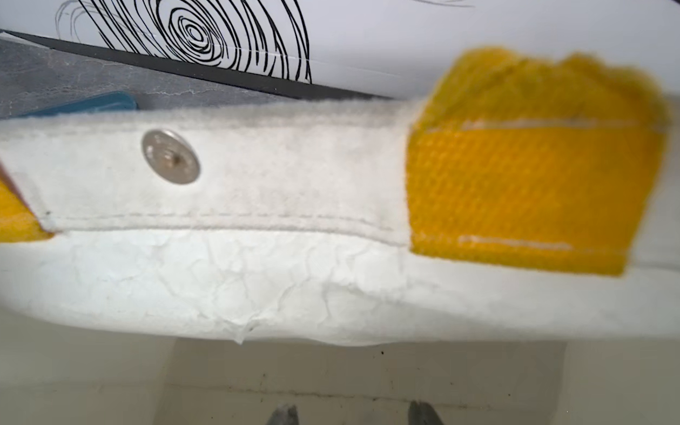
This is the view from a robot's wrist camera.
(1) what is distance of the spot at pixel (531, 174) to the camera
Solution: That's 6.6 centimeters.
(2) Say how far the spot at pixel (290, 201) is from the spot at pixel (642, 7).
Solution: My estimate is 27.7 centimeters.
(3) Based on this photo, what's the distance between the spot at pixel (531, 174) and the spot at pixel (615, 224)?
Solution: My estimate is 1.8 centimeters.
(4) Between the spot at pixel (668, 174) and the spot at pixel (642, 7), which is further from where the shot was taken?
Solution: The farther one is the spot at pixel (642, 7).
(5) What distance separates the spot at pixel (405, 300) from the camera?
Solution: Its depth is about 9.5 centimeters.
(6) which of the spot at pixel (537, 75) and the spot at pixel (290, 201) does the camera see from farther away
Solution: The spot at pixel (290, 201) is more distant.
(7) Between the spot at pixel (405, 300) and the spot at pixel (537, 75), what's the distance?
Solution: Around 5.7 centimeters, point to point.
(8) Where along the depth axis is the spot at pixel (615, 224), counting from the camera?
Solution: Looks like 6.6 centimeters.
